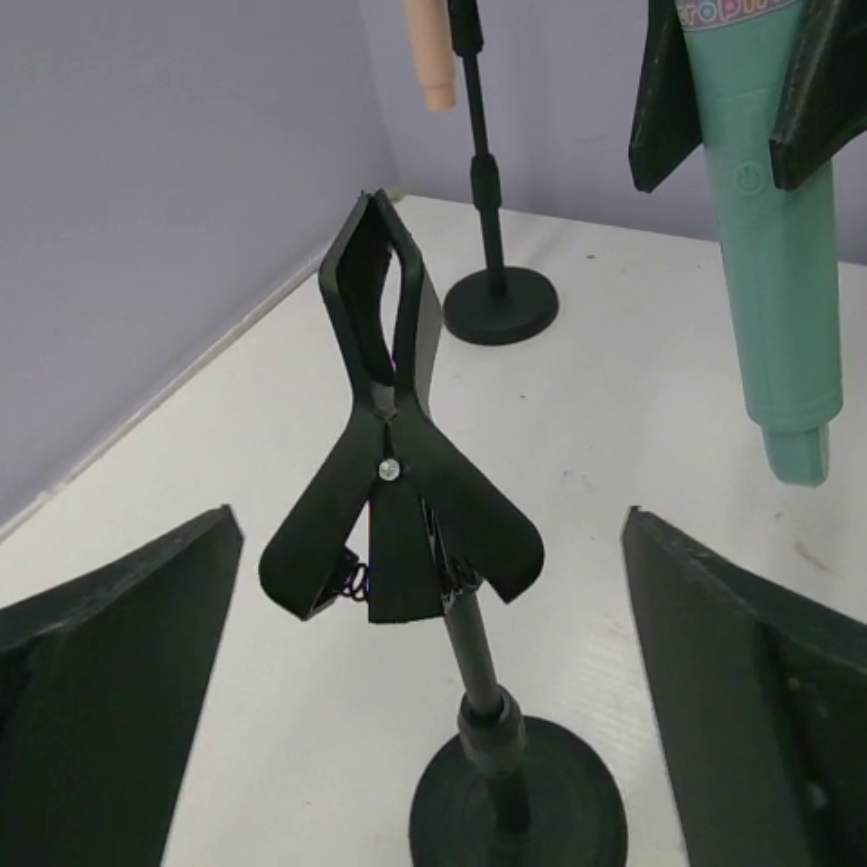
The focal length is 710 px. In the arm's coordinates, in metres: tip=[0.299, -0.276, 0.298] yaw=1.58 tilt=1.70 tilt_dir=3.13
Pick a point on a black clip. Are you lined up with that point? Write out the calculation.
Black clip: pixel (445, 531)
Going straight down, the gripper lands at: (429, 531)
Error right in the image ≈ 0.007 m
Error up in the image ≈ -0.015 m
Image right, in the arm's axes = (cos(yaw), sin(yaw)) = (cos(1.58), sin(1.58)) = (-0.009, 1.000)
Image up, in the arm's axes = (-sin(yaw), cos(yaw)) = (-1.000, -0.009)
Move = error right · image right + error up · image up = 0.007 · (-0.009, 1.000) + (-0.015) · (-1.000, -0.009) = (0.015, 0.007) m
Goal = tip + move = (0.299, -0.276) + (0.015, 0.007) = (0.314, -0.269) m
Distance to move = √(0.015² + 0.007²) = 0.017 m
Lined up (within 0.02 m)? 0.017 < 0.02, so yes
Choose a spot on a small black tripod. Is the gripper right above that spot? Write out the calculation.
Small black tripod: pixel (517, 793)
Going straight down, the gripper lands at: (429, 531)
Error right in the image ≈ -0.001 m
Error up in the image ≈ 0.028 m (measured in the arm's xy plane; from this camera angle, the point appears below the landing spot)
Image right, in the arm's axes = (cos(yaw), sin(yaw)) = (cos(1.58), sin(1.58)) = (-0.009, 1.000)
Image up, in the arm's axes = (-sin(yaw), cos(yaw)) = (-1.000, -0.009)
Move = error right · image right + error up · image up = -0.001 · (-0.009, 1.000) + 0.028 · (-1.000, -0.009) = (-0.028, -0.001) m
Goal = tip + move = (0.299, -0.276) + (-0.028, -0.001) = (0.271, -0.277) m
Distance to move = √((-0.028)² + (-0.001)²) = 0.028 m
Lined up (within 0.02 m)? 0.028 ≥ 0.02, so no
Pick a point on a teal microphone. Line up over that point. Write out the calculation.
Teal microphone: pixel (777, 235)
Going straight down, the gripper lands at: (429, 531)
Error right in the image ≈ 0.102 m
Error up in the image ≈ 0.096 m
Image right, in the arm's axes = (cos(yaw), sin(yaw)) = (cos(1.58), sin(1.58)) = (-0.009, 1.000)
Image up, in the arm's axes = (-sin(yaw), cos(yaw)) = (-1.000, -0.009)
Move = error right · image right + error up · image up = 0.102 · (-0.009, 1.000) + 0.096 · (-1.000, -0.009) = (-0.097, 0.101) m
Goal = tip + move = (0.299, -0.276) + (-0.097, 0.101) = (0.202, -0.175) m
Distance to move = √((-0.097)² + 0.101²) = 0.140 m
Lined up to begin with (within 0.02 m)? 0.140 ≥ 0.02, so no
